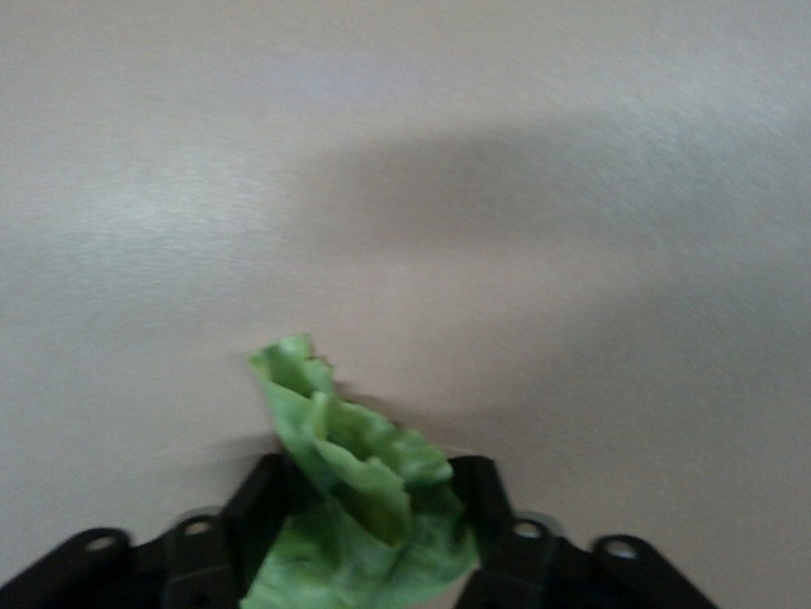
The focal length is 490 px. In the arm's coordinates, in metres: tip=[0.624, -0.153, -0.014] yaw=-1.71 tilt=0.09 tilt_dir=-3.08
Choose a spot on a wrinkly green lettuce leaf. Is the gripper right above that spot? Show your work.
Wrinkly green lettuce leaf: at (349, 487)
Spot straight below the gripper: (378, 495)
Gap right in the picture ≈ -0.006 m
Gap up in the picture ≈ 0.021 m
Picture right, in the arm's axes = (cos(yaw), sin(yaw)) = (cos(-1.71), sin(-1.71)) = (-0.139, -0.990)
Picture up, in the arm's axes = (-sin(yaw), cos(yaw)) = (0.990, -0.139)
Move = gap right * picture right + gap up * picture up = -0.006 * (-0.139, -0.990) + 0.021 * (0.990, -0.139) = (0.022, 0.003) m
New position = tip + move = (0.624, -0.153) + (0.022, 0.003) = (0.646, -0.150) m
Distance to move = sqrt(0.022^2 + 0.003^2) = 0.022 m
Lined up (within 0.02 m)? 0.022 >= 0.02, so no
